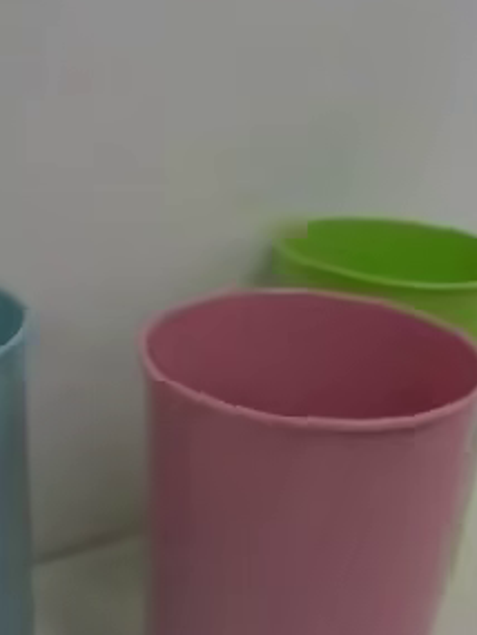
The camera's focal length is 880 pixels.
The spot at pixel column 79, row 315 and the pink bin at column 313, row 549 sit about 26.8 cm from each other.
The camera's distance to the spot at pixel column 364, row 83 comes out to 62.5 cm.
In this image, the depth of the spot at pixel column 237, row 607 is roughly 37.6 cm.
